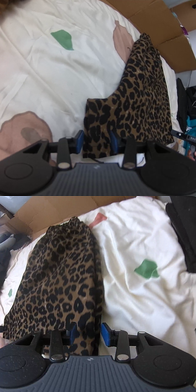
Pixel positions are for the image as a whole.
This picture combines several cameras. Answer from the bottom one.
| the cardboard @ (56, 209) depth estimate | 39 cm |
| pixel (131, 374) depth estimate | 4 cm |
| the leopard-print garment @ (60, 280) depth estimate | 24 cm |
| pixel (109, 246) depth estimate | 23 cm |
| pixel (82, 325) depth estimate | 18 cm |
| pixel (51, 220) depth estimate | 47 cm |
